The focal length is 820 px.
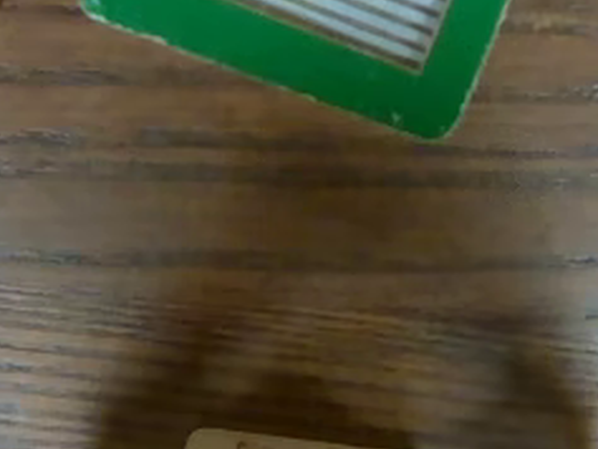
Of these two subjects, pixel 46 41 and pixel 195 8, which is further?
pixel 46 41

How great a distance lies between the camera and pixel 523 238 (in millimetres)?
95

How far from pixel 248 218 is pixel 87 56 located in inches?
1.00

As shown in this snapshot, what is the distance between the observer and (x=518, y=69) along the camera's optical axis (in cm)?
9.1

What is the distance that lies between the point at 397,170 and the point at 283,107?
0.048 ft

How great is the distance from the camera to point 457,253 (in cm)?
9.6

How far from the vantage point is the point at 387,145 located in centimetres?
9.3

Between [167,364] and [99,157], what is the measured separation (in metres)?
0.026

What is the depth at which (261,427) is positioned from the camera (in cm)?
10.2

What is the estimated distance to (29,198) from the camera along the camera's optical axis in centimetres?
9.6

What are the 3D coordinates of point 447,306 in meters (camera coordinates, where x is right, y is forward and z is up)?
(0.018, 0.097, -0.010)

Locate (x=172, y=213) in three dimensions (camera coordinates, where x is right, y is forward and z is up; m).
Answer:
(-0.015, 0.096, 0.001)

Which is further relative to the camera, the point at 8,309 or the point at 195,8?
the point at 8,309

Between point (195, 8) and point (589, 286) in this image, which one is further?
point (589, 286)

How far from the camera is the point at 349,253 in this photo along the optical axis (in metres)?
0.096

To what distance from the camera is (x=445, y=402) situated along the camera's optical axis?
0.100 m

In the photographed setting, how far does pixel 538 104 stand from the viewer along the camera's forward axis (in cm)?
9.2

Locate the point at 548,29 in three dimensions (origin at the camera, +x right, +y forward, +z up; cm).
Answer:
(2.7, 9.0, 2.1)

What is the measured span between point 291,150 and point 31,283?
0.035 m
